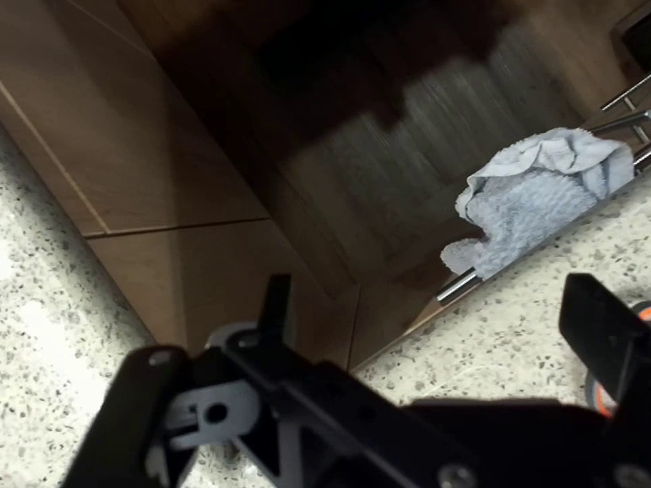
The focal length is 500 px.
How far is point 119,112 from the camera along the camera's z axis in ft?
2.08

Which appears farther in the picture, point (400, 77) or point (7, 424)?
point (400, 77)

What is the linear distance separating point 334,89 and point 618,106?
56.8cm

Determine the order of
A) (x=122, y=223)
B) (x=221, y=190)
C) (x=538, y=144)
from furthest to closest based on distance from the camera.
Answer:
(x=221, y=190) > (x=122, y=223) > (x=538, y=144)

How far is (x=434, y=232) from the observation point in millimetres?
1006

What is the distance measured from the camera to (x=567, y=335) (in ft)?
0.51

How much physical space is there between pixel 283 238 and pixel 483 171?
0.68m

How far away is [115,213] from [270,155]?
70.8 cm

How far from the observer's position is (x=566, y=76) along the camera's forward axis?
1.06 metres

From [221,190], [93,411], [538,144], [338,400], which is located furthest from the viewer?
[221,190]

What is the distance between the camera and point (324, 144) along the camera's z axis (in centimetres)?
111.9

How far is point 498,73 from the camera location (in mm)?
1077

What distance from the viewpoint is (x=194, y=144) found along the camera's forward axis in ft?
2.88

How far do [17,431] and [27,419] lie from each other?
10 millimetres

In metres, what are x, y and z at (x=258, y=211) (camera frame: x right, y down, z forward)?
(-0.131, -0.064, 0.970)

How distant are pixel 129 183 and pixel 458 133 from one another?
784mm

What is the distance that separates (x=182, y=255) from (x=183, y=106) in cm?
59.5

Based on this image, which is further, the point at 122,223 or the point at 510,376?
the point at 122,223

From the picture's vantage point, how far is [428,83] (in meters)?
1.09

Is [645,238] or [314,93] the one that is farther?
[314,93]

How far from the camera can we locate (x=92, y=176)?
45.2 cm

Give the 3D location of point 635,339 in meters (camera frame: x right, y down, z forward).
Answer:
(0.078, 0.024, 0.123)

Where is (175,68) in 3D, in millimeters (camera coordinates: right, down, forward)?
(-334, -395, 1125)
